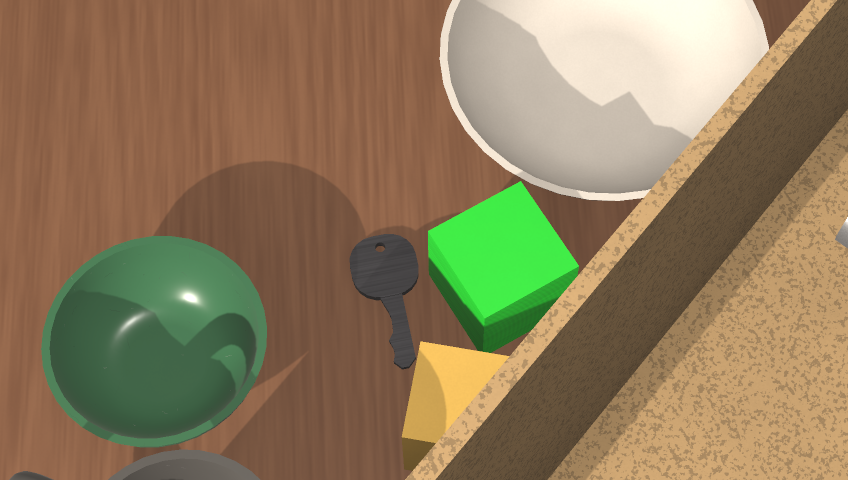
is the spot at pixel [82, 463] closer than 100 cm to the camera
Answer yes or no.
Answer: yes
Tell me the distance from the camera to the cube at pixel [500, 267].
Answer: 59 cm
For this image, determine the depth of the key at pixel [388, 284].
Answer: 62 cm
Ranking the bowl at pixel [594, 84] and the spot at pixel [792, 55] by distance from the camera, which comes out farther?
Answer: the bowl at pixel [594, 84]
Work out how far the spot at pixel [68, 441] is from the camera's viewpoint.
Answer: 60 cm
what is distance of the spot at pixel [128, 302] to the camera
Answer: 62 cm
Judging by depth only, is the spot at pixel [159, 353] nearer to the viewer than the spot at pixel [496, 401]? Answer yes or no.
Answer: no
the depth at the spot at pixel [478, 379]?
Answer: 57 cm
